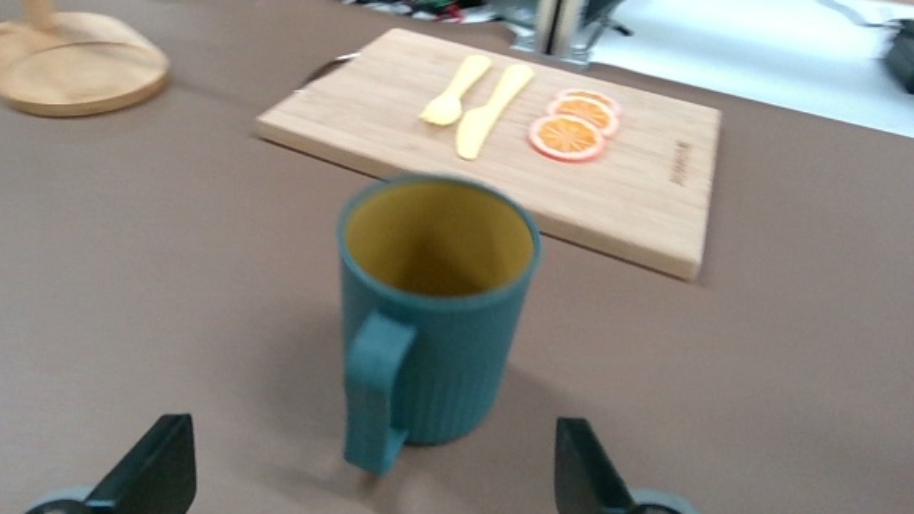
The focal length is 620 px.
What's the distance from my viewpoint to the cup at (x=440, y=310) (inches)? Approximately 8.7 in.
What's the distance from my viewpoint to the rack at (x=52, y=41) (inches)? Approximately 22.3 in.
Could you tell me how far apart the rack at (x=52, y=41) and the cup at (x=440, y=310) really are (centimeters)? Roughly 52.6 cm in a straight line.
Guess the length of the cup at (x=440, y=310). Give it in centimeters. 12.1 cm end to end.
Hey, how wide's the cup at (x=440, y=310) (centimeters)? Maybe 7.2 cm.
